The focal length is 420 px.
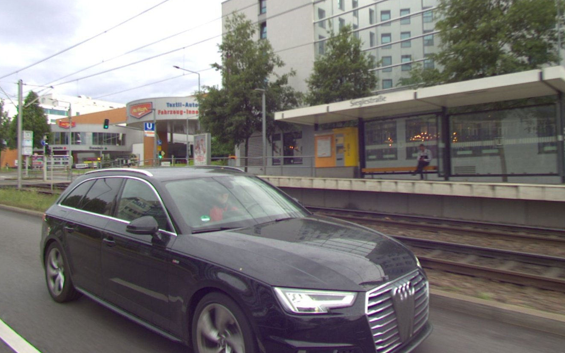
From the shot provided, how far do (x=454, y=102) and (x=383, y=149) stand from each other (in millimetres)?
3573

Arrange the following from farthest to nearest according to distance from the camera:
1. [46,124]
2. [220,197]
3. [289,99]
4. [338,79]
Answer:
[46,124]
[289,99]
[338,79]
[220,197]

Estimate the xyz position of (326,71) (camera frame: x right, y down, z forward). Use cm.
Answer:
(344, -802, 3282)

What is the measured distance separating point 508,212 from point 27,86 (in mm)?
32055

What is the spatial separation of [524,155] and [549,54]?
9.69m

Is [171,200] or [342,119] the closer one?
[171,200]

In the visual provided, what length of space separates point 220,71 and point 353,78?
17.3 m

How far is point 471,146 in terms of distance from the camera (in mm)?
14074

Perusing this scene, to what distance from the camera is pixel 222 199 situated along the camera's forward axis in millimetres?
5192

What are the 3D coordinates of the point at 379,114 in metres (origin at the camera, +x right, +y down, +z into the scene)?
(3.70, -2.33, 16.01)

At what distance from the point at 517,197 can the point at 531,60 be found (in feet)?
53.8

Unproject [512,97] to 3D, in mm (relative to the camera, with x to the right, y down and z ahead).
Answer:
(7199, -2410, 12873)

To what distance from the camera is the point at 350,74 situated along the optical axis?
30899mm

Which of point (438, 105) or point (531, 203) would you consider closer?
point (531, 203)

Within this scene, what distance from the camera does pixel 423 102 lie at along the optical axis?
1368 centimetres

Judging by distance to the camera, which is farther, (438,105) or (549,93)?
(438,105)

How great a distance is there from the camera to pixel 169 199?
5.59m

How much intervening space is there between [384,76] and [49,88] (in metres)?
36.1

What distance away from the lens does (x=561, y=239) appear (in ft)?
27.3

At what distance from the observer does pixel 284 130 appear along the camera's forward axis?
4091 cm

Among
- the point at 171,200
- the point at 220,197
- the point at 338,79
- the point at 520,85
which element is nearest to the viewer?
the point at 220,197

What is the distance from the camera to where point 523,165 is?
31.1 m

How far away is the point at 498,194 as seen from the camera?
441 inches
